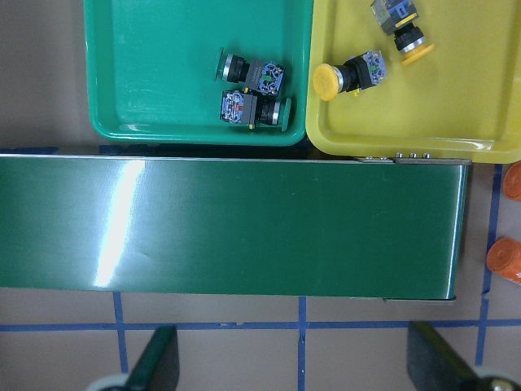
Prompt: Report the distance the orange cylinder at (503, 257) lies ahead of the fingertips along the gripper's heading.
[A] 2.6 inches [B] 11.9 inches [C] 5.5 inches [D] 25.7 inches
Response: [B] 11.9 inches

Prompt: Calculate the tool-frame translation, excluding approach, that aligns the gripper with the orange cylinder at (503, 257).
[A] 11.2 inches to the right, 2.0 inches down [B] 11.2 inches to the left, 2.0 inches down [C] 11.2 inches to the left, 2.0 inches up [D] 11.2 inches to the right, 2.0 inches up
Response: [A] 11.2 inches to the right, 2.0 inches down

